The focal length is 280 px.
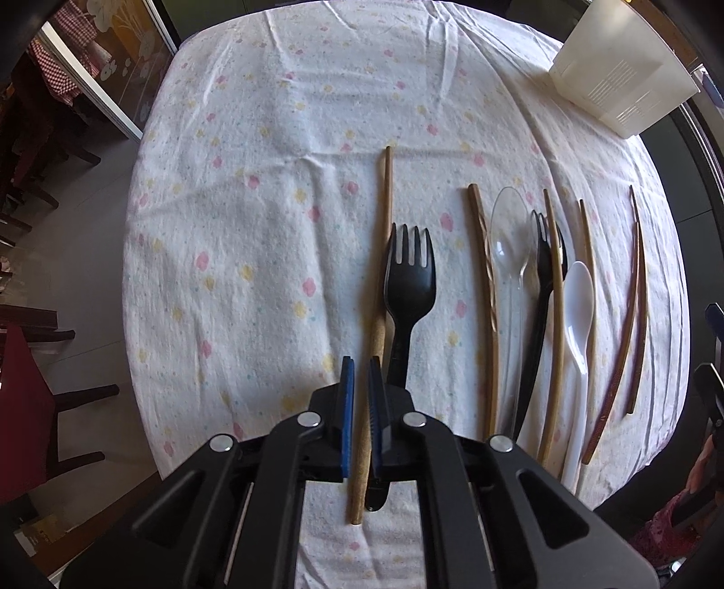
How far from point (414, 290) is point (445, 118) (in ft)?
0.42

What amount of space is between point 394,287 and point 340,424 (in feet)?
0.26

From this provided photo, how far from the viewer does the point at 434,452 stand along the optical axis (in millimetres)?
54

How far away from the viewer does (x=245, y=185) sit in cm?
14.6

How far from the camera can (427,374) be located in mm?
139

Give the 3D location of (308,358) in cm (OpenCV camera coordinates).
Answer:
(-2.5, 3.1, 13.7)

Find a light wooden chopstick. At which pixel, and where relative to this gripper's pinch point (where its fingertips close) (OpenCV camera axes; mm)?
(382, 253), offset (13, -58, 14)

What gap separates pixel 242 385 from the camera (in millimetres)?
135

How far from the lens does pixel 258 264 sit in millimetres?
142

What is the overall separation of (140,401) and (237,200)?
14.3 cm

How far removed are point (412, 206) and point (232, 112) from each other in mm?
146

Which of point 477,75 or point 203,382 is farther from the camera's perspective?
point 477,75

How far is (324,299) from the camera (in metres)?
0.14

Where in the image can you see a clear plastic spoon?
(509,253)

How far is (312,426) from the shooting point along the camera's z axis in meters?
0.06

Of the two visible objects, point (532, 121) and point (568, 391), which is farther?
point (532, 121)

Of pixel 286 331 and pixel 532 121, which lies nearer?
pixel 286 331

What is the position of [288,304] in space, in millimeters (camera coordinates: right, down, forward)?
(-36, 4, 140)

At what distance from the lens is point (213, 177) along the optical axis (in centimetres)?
14.5
